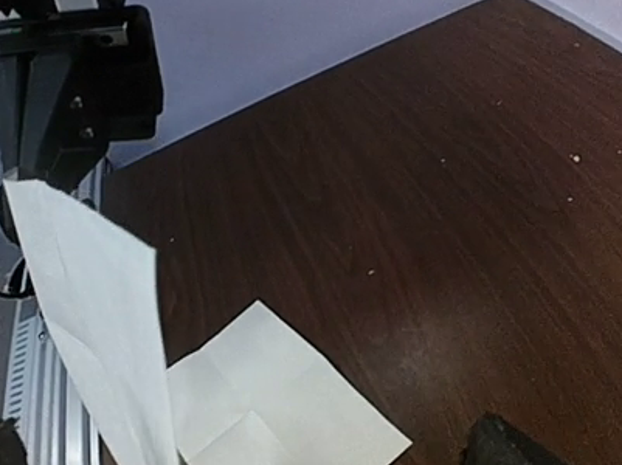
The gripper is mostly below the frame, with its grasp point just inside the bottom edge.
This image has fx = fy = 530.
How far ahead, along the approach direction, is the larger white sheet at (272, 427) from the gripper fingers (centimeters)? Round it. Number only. 21
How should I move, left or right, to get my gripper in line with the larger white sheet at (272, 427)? right
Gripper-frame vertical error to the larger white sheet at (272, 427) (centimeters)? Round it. 24 down
